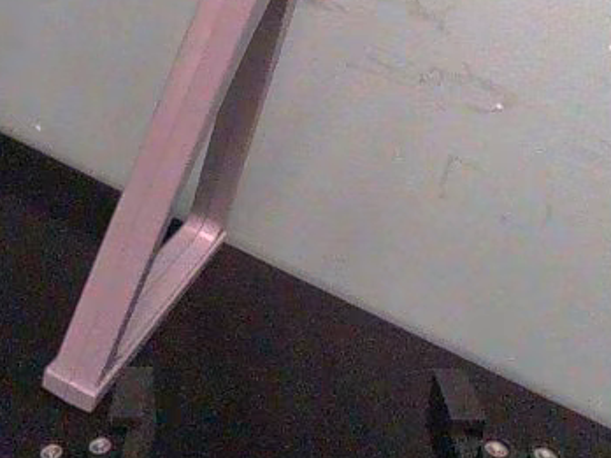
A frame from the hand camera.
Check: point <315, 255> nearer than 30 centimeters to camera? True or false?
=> false
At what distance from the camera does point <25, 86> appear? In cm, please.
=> 44.5
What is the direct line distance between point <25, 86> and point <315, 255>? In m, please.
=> 0.223
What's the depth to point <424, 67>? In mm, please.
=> 384
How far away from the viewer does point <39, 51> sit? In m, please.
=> 0.432
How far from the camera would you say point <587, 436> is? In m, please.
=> 0.432
